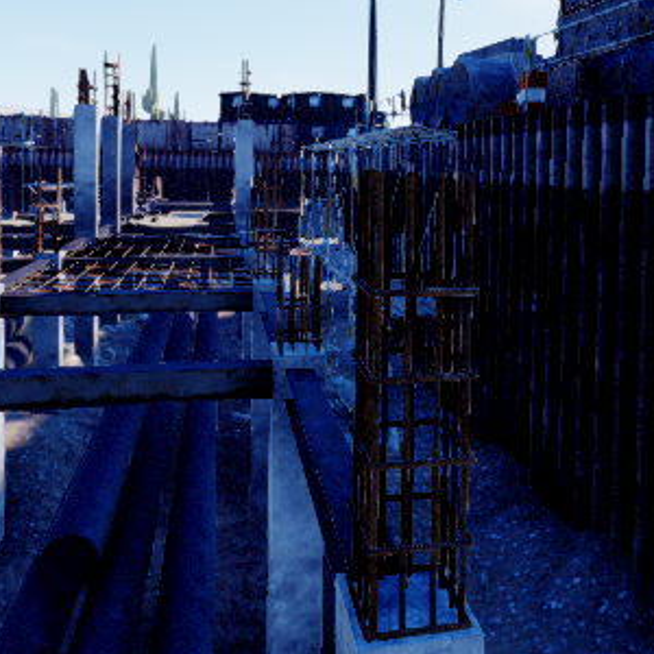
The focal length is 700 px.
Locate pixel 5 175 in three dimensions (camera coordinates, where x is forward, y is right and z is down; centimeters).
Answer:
(4880, -2213, -1089)

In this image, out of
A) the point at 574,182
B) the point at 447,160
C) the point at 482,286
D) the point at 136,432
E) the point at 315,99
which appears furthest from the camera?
the point at 315,99

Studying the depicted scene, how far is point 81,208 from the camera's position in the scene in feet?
71.7

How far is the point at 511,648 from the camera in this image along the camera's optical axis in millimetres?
8972

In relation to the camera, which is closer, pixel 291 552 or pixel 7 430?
pixel 291 552

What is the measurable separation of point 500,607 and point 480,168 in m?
7.84

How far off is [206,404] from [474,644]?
12.3 metres

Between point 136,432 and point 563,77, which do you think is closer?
point 563,77

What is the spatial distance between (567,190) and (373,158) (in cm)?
1334

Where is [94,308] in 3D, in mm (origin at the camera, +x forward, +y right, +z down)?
(13092, -4141, -477)

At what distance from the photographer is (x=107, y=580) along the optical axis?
30.7ft

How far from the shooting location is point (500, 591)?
395 inches

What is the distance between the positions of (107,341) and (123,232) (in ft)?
13.8

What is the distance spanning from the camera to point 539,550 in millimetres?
10496

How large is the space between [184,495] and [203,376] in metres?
3.60

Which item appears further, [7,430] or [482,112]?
[7,430]

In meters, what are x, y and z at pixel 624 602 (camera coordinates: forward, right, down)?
(8.87, 3.58, 3.15)

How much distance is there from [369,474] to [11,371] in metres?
5.98

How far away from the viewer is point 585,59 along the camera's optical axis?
423 inches

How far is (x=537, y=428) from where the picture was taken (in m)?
11.8

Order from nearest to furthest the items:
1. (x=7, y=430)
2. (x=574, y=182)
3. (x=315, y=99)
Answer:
(x=574, y=182) → (x=7, y=430) → (x=315, y=99)

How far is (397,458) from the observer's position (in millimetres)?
14463

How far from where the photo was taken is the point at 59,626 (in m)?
8.90
